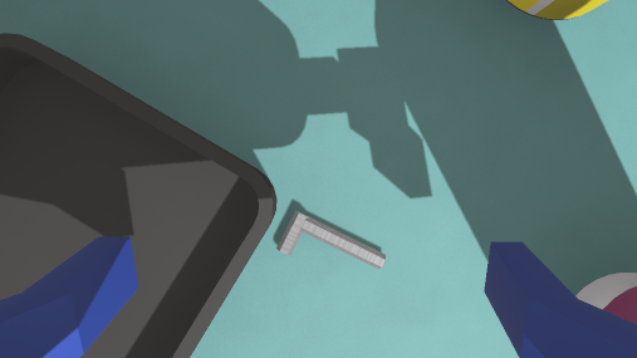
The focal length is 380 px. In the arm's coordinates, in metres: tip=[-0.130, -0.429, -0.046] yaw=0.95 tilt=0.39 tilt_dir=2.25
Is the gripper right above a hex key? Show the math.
Hex key: pixel (328, 238)
Going straight down, the gripper lands at: (310, 248)
Error right in the image ~ 0.007 m
Error up in the image ~ 0.005 m
Image right, in the arm's axes = (cos(yaw), sin(yaw)) = (cos(0.95), sin(0.95)) = (0.582, 0.813)
Image up, in the arm's axes = (-sin(yaw), cos(yaw)) = (-0.813, 0.582)
Move = error right * image right + error up * image up = 0.007 * (0.582, 0.813) + 0.005 * (-0.813, 0.582) = (0.000, 0.009) m
Target = tip + move = (-0.130, -0.429) + (0.000, 0.009) = (-0.130, -0.420) m
Length of the move = sqrt(0.000**2 + 0.009**2) = 0.009 m
Lined up (within 0.02 m)? 0.009 < 0.02, so yes
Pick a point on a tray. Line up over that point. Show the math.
Tray: pixel (74, 189)
Going straight down, the gripper lands at: (310, 248)
Error right in the image ~ -0.082 m
Error up in the image ~ 0.022 m
Image right, in the arm's axes = (cos(yaw), sin(yaw)) = (cos(0.95), sin(0.95)) = (0.582, 0.813)
Image up, in the arm's axes = (-sin(yaw), cos(yaw)) = (-0.813, 0.582)
Move = error right * image right + error up * image up = -0.082 * (0.582, 0.813) + 0.022 * (-0.813, 0.582) = (-0.066, -0.054) m
Target = tip + move = (-0.130, -0.429) + (-0.066, -0.054) = (-0.196, -0.483) m
Length of the move = sqrt((-0.066)**2 + (-0.054)**2) = 0.085 m
Lined up already (within 0.02 m)? 0.085 >= 0.02, so no
